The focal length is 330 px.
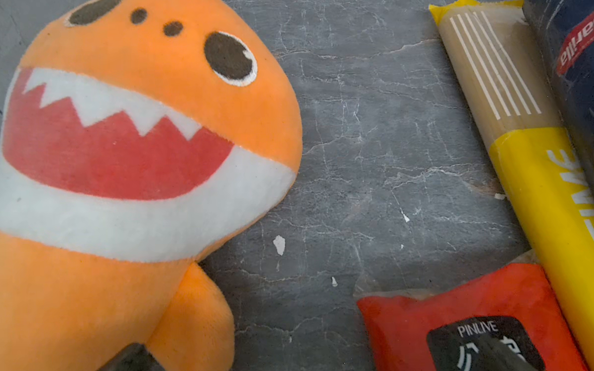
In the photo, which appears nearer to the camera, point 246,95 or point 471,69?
point 246,95

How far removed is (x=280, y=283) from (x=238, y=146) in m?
0.073

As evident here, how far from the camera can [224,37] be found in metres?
0.132

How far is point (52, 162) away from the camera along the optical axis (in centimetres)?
10.8

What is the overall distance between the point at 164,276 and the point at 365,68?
20.3 cm

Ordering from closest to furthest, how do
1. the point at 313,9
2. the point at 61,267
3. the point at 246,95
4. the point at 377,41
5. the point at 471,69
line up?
1. the point at 61,267
2. the point at 246,95
3. the point at 471,69
4. the point at 377,41
5. the point at 313,9

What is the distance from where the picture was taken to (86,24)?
12.2cm

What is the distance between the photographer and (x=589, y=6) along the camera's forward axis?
0.516ft

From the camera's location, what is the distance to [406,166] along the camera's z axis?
0.664 feet

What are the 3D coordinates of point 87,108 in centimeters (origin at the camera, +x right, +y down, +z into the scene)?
(-6.7, -2.3, 11.0)

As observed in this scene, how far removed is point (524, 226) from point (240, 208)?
0.139 metres

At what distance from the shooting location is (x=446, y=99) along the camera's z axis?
0.769ft

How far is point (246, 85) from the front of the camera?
129 millimetres

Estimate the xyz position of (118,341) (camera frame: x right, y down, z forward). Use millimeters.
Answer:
(-60, 49, 116)

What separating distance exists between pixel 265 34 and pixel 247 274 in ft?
0.656

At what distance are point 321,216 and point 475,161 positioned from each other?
10.5cm

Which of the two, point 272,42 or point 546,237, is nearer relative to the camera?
point 546,237

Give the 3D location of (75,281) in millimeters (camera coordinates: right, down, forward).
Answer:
(-68, 28, 107)

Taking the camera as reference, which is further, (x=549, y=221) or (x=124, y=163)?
(x=549, y=221)

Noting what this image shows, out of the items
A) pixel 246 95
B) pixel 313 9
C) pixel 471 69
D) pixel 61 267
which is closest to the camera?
pixel 61 267

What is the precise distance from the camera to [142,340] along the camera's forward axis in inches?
4.91

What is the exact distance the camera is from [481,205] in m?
0.186

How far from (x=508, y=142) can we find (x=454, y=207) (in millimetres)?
44
